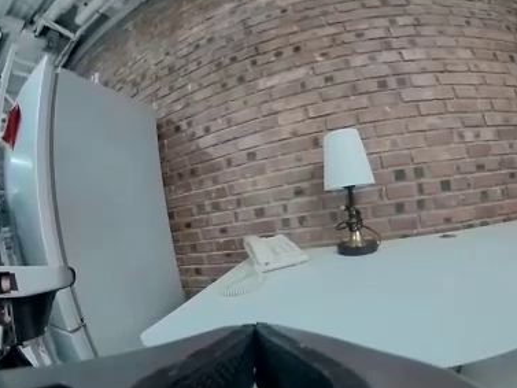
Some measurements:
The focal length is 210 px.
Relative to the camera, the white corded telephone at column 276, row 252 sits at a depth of 62.1 centimetres.
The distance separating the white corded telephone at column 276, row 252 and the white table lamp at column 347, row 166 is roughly 33.0 centimetres.
